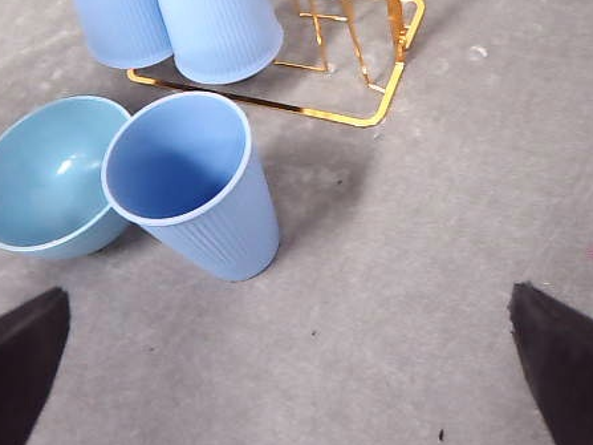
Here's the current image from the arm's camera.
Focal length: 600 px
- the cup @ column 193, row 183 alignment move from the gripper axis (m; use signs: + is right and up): (-0.060, -0.076)
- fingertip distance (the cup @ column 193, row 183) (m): 0.257
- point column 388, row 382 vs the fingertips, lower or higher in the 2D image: lower
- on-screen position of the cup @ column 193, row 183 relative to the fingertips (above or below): above
